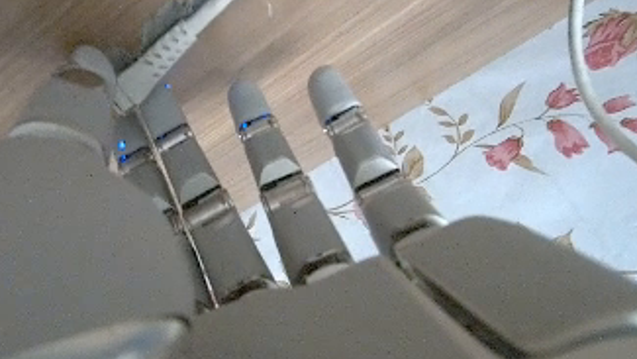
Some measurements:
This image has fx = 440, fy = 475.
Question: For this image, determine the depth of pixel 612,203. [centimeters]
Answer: 36.4

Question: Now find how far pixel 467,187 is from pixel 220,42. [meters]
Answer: 0.262

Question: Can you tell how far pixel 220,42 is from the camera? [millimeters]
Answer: 172

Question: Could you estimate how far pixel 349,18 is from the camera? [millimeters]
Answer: 214

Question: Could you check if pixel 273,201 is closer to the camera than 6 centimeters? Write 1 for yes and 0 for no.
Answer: 0

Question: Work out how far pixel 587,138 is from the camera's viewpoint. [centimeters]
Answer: 37.5

